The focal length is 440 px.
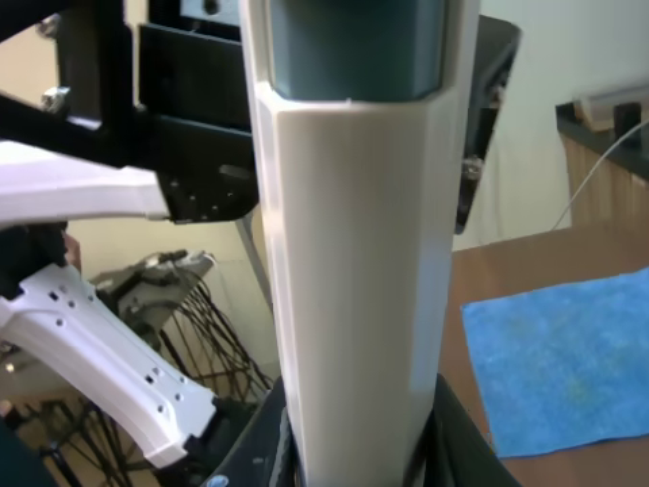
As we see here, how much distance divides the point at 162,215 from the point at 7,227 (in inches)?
6.36

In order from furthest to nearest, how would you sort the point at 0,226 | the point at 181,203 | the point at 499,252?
the point at 499,252 → the point at 0,226 → the point at 181,203

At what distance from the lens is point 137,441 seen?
400 millimetres

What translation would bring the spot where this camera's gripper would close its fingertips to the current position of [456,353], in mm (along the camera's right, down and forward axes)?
(186, 131, 537)

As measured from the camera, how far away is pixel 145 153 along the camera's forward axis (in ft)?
0.542

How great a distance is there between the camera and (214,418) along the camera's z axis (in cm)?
41.5

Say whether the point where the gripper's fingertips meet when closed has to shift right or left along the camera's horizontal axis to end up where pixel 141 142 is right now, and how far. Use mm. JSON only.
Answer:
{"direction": "left", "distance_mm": 73}

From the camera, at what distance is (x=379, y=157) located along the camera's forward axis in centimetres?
5.0

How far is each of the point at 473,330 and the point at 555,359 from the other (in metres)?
0.128

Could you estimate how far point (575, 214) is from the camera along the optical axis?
152.9 centimetres

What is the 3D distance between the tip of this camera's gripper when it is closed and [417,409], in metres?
0.029

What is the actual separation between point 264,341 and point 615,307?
132.4 centimetres

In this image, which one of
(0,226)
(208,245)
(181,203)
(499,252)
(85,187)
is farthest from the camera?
(208,245)

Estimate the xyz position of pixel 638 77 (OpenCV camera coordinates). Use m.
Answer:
(1.102, -0.582, 1.467)

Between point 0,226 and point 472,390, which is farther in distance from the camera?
point 472,390

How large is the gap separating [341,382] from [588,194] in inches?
61.58

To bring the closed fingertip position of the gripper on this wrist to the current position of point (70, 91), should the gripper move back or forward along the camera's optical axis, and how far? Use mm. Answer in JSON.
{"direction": "forward", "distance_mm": 48}

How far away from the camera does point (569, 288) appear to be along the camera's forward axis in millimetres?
678

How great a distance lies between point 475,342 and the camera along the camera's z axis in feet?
2.095

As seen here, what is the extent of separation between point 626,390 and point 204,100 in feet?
1.817

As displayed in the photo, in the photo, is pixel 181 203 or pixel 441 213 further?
pixel 181 203

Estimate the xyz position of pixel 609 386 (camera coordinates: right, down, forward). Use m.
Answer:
(0.338, 0.169, 0.498)

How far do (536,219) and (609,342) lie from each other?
4.240 ft

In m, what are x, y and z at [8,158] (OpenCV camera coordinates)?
(-0.210, -0.056, 0.310)

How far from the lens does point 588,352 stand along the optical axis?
55.2 centimetres

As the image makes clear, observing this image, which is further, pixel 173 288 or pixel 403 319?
pixel 173 288

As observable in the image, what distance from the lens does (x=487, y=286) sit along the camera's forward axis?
0.759 meters
